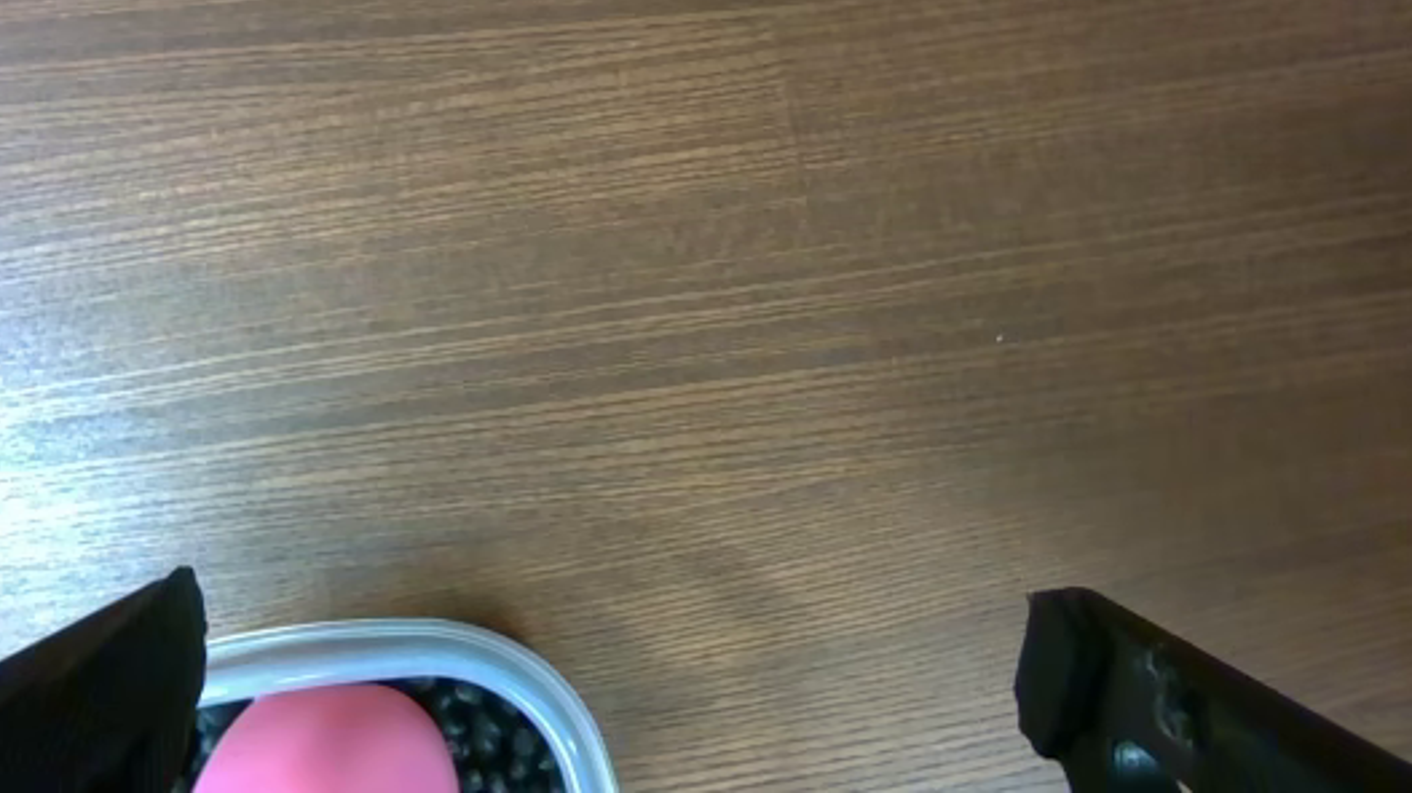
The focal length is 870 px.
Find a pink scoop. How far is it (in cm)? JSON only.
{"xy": [333, 738], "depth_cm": 20.2}
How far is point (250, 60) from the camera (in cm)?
27.9
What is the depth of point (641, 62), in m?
0.281
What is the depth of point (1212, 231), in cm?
28.2
